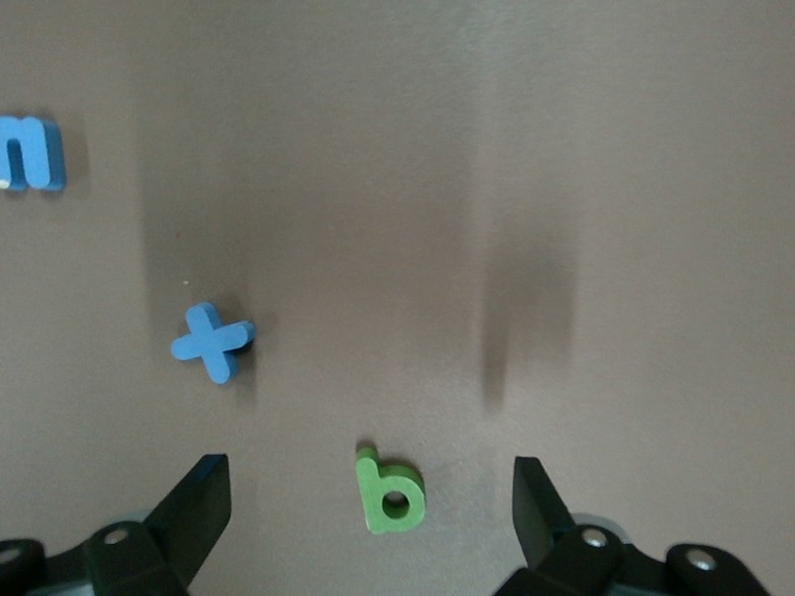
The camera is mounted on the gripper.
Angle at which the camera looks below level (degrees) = 80 degrees
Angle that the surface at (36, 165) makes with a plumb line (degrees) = 83 degrees
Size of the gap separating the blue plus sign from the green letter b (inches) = 2.1 inches
